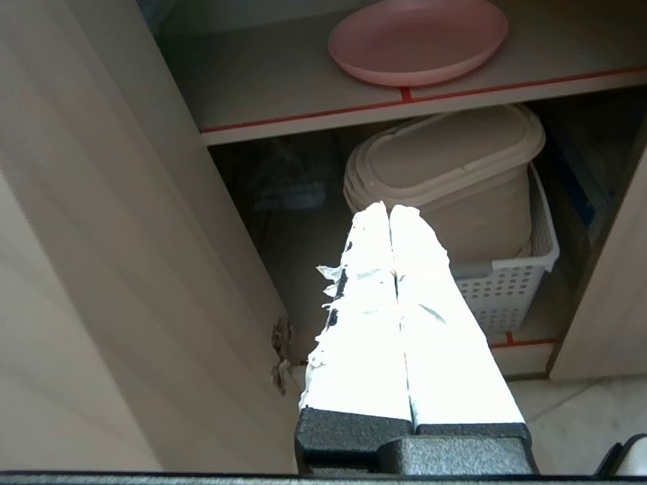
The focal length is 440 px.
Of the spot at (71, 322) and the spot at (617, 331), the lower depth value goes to the spot at (71, 322).
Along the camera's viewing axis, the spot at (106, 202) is 31 centimetres out.
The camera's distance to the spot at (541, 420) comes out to 67 centimetres.
